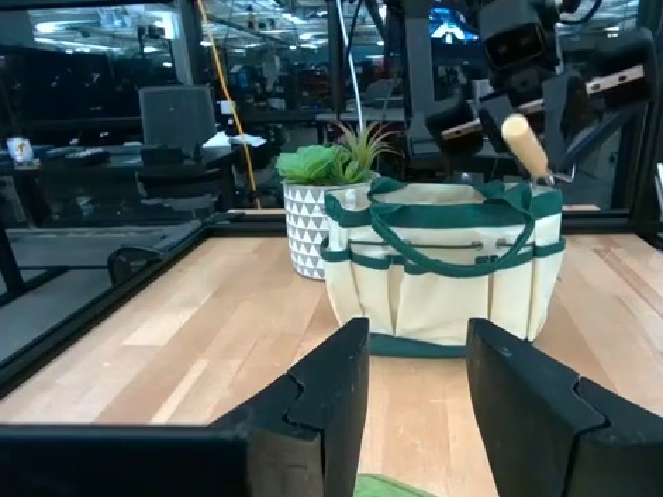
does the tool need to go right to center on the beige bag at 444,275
Yes
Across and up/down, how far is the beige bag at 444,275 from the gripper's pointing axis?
Right: 1.8 inches and down: 3.3 inches
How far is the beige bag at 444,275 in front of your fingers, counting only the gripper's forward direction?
9.8 inches
